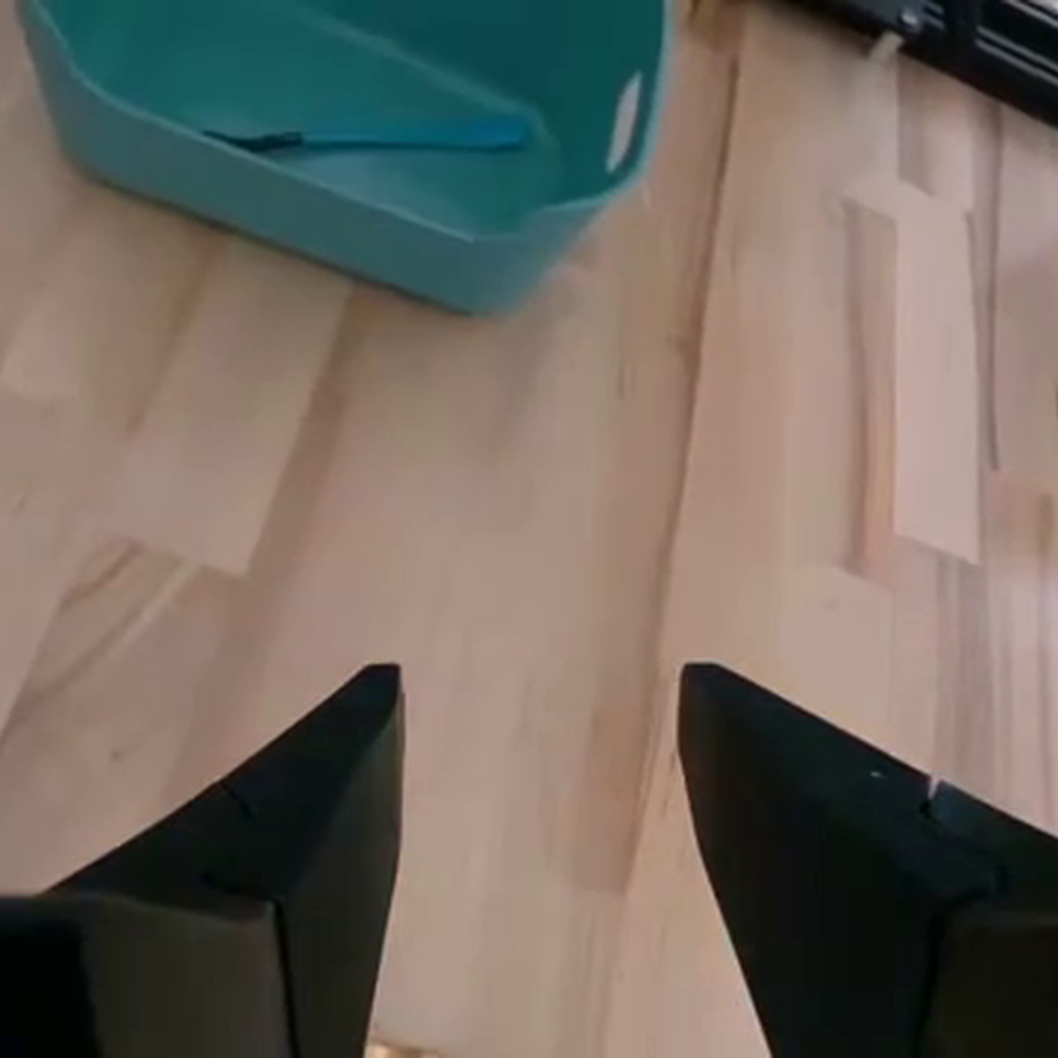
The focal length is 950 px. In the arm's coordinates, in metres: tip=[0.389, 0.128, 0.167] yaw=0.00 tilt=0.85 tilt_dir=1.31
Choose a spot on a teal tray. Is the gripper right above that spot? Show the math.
Teal tray: at (216, 83)
Spot straight below the gripper: (315, 873)
Error right in the picture ≈ -0.062 m
Error up in the picture ≈ 0.283 m
Picture right, in the arm's axes = (cos(yaw), sin(yaw)) = (cos(0.00), sin(0.00)) = (1.000, 0.000)
Picture up, in the arm's axes = (-sin(yaw), cos(yaw)) = (0.000, 1.000)
Move = error right × picture right + error up × picture up = -0.062 × (1.000, 0.000) + 0.283 × (0.000, 1.000) = (-0.062, 0.283) m
New position = tip + move = (0.389, 0.128) + (-0.062, 0.283) = (0.327, 0.411) m
Length of the move = √((-0.062)² + 0.283²) = 0.290 m
Lined up (within 0.02 m)? 0.290 ≥ 0.02, so no
